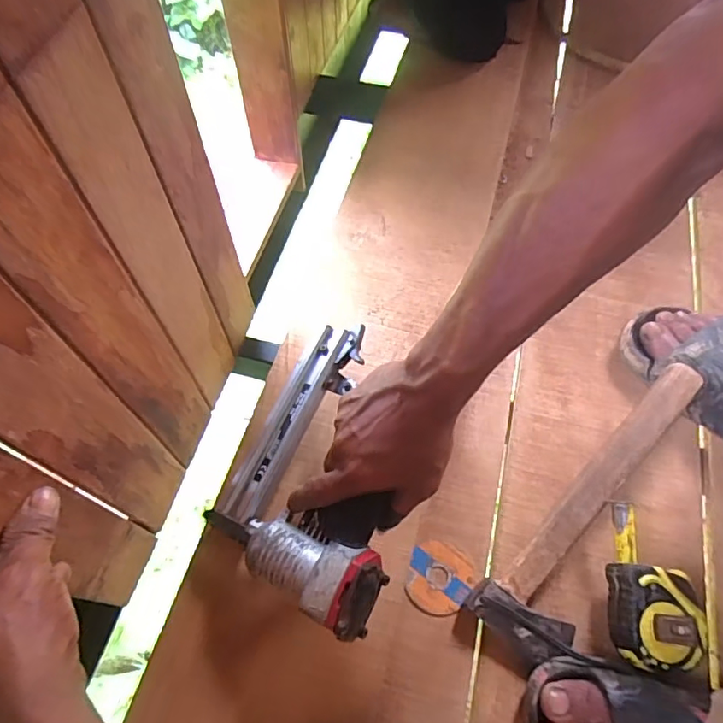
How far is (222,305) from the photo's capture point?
0.522 m

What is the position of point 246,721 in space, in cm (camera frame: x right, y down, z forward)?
(-9.0, 28.2, 41.1)

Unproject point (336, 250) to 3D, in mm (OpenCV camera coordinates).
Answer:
(-30, -133, 629)

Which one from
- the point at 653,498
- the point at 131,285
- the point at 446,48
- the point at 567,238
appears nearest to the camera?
the point at 567,238

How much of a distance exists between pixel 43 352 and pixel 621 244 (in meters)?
0.342

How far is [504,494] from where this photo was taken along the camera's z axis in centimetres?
51.6

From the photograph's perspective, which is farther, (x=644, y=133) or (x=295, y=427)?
(x=295, y=427)

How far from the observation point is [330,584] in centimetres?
37.1

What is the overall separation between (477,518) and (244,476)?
0.733 feet

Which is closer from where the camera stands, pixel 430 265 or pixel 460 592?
pixel 460 592

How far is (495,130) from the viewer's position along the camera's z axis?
0.751m

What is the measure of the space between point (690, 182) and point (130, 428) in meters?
0.413

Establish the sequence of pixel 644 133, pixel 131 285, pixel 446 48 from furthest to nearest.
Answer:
pixel 446 48
pixel 131 285
pixel 644 133

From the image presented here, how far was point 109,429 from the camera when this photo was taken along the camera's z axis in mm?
382

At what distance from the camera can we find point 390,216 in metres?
0.662

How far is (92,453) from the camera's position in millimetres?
368

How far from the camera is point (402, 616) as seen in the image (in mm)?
456

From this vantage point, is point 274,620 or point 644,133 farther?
point 274,620

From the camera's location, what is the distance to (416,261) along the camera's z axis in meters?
0.629

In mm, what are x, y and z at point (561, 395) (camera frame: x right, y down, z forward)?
(216, 37, 568)

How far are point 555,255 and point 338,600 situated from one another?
0.885 feet

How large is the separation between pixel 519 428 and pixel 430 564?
0.551 ft

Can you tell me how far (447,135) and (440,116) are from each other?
0.035m
